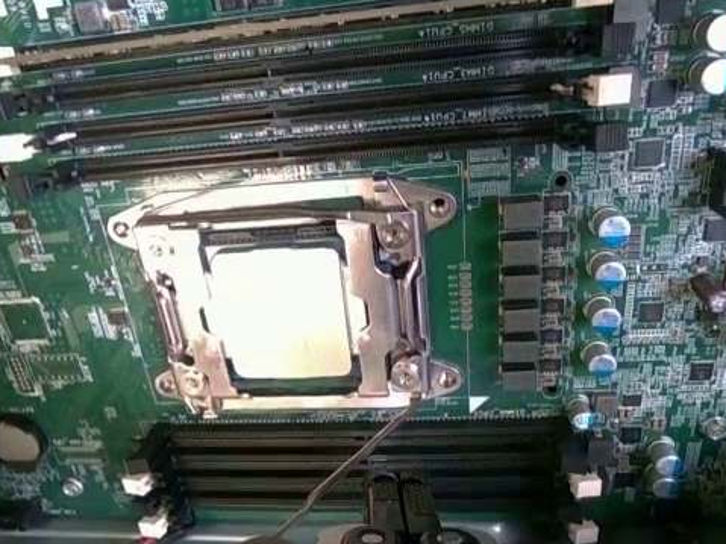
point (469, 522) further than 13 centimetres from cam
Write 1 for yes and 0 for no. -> 1
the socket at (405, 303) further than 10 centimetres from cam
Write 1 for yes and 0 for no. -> 1
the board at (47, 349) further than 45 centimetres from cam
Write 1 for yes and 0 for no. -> 0
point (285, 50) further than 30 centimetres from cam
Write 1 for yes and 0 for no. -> 0
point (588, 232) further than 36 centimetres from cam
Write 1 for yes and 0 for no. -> 0
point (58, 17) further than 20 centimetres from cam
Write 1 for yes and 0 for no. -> 0
